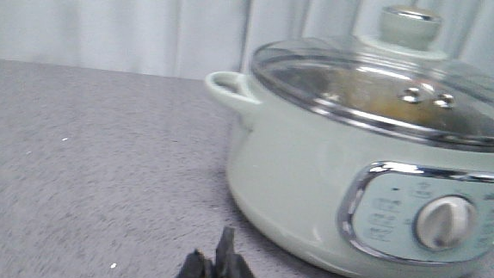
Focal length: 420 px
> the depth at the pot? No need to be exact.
About 28 cm
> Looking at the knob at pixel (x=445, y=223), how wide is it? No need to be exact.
About 4 cm
